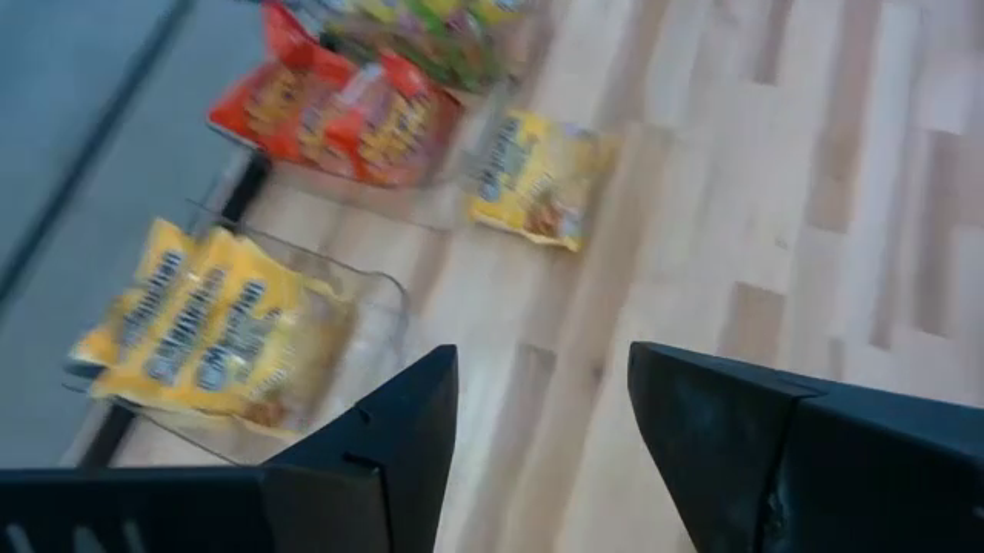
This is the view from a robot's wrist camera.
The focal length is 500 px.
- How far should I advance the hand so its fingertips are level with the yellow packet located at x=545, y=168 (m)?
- Approximately 0.379 metres
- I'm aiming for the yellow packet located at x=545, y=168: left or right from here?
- Right
